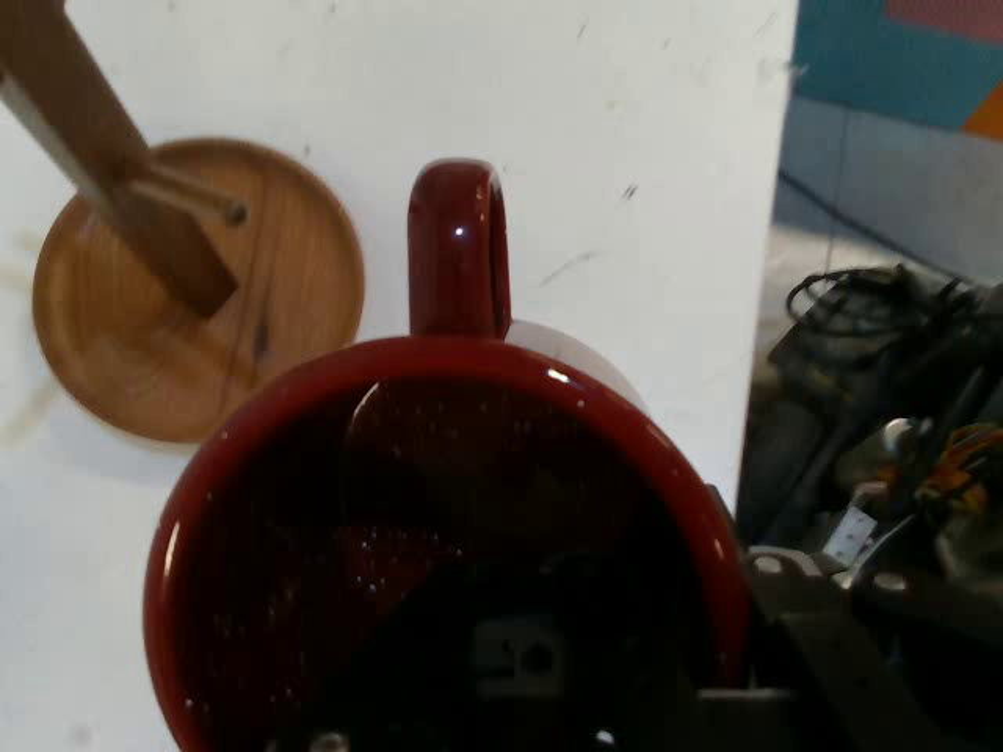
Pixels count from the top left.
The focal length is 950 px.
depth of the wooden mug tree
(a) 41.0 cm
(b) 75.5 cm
(a)
